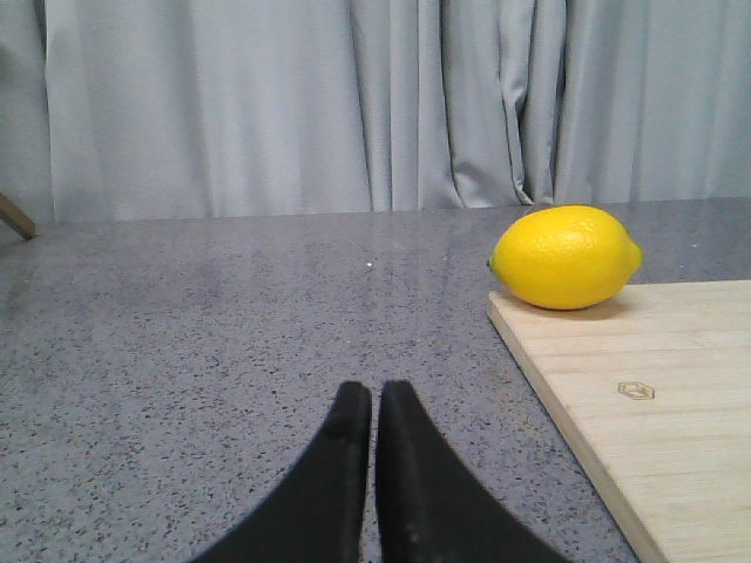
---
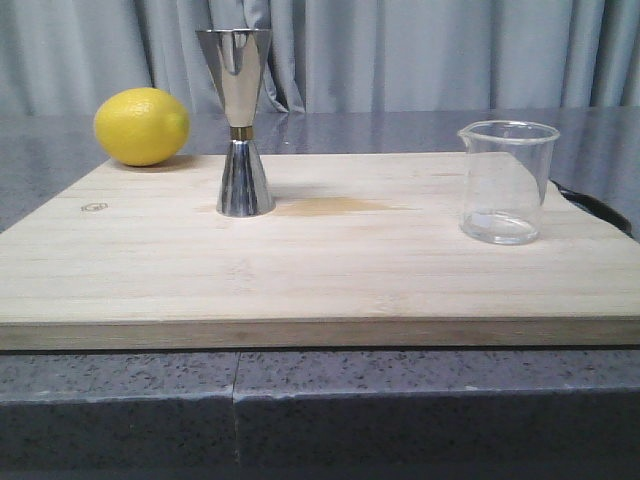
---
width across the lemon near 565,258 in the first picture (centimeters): 7
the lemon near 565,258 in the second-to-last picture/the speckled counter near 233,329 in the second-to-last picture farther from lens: speckled counter
